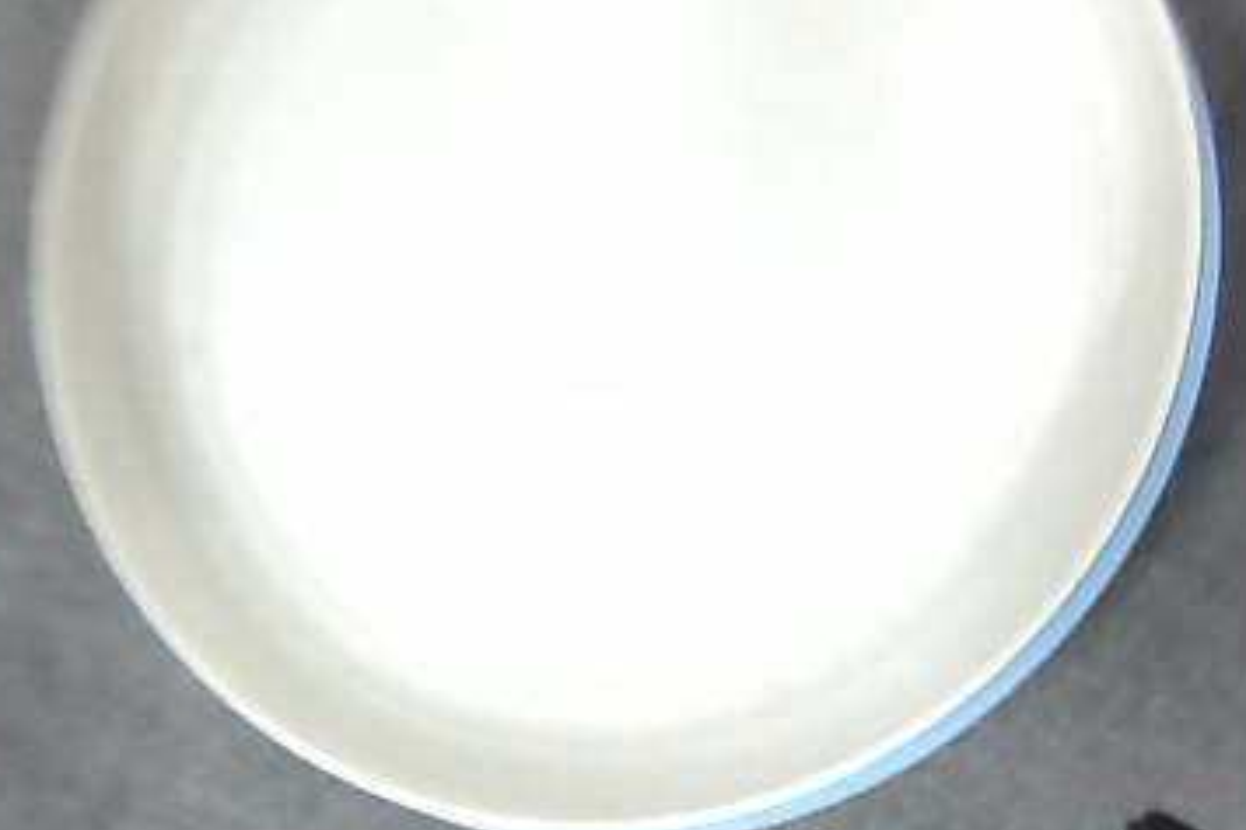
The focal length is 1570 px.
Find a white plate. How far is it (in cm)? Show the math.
Position in the image: (631, 211)
Opposite edges: (36, 250), (1216, 250)
Size in the image = 1216 − 36 = 1180 px
Real size ≈ 22.0 cm
Depth = focal length × real size / size in the image = 1570 × 22.0 / 1180 = 29.3 cm
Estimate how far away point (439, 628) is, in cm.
29.7
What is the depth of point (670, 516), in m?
0.289
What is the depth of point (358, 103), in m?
0.310
